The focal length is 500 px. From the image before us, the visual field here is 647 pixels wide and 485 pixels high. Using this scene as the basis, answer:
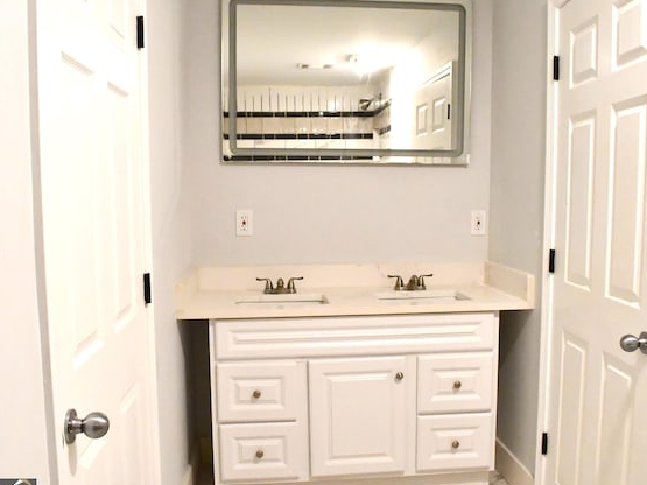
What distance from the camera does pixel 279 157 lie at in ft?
8.01

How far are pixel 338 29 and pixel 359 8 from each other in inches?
5.7

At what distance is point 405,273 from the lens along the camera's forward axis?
8.35 feet

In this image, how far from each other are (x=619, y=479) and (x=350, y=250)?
144cm

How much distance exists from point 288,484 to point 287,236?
1.12 m

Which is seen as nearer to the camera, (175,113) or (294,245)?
(175,113)

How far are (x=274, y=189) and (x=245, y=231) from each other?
0.25 m

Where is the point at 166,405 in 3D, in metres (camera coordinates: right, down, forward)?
(-0.56, 0.58, 1.80)

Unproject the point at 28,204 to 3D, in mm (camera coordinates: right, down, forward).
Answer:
(-482, -62, 825)

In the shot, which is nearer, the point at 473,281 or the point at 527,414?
the point at 527,414

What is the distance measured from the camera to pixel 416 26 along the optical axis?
2.47m

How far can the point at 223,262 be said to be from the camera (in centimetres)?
247

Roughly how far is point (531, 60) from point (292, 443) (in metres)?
1.89

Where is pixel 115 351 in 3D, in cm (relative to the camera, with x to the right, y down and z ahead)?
(-52, 27, 127)

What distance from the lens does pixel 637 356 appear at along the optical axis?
1.47m

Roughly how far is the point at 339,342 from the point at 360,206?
75 centimetres

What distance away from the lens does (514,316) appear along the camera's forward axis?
231 centimetres

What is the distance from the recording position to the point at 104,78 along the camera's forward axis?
120 cm

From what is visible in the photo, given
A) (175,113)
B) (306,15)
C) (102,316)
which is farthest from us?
(306,15)

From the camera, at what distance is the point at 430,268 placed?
8.36 feet

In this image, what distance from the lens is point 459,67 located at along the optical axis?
248 centimetres

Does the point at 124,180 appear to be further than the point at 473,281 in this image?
No

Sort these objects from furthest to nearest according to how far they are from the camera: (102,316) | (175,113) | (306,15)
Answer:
(306,15)
(175,113)
(102,316)
